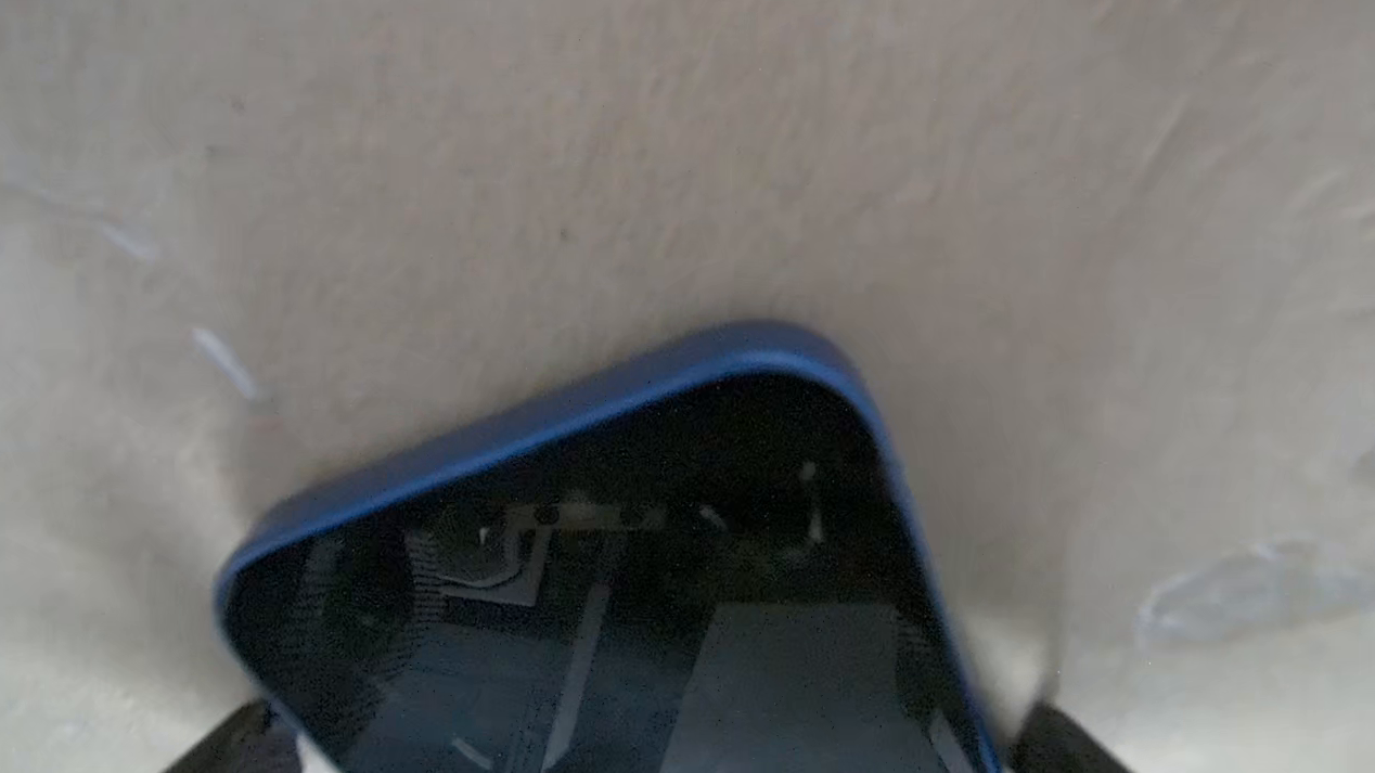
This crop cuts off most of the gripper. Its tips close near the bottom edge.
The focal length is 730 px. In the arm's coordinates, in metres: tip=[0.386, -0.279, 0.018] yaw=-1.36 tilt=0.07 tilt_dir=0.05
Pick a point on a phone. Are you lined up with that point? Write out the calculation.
Phone: pixel (672, 662)
Spot straight below the gripper: (666, 745)
Error right in the image ≈ 0.001 m
Error up in the image ≈ 0.020 m
Image right, in the arm's axes = (cos(yaw), sin(yaw)) = (cos(-1.36), sin(-1.36)) = (0.209, -0.978)
Image up, in the arm's axes = (-sin(yaw), cos(yaw)) = (0.978, 0.209)
Move = error right × image right + error up × image up = 0.001 × (0.209, -0.978) + 0.020 × (0.978, 0.209) = (0.020, 0.003) m
Goal = tip + move = (0.386, -0.279) + (0.020, 0.003) = (0.406, -0.276) m
Length of the move = √(0.020² + 0.003²) = 0.02022 m
Lined up (within 0.02 m)? 0.02022 ≥ 0.02, so no
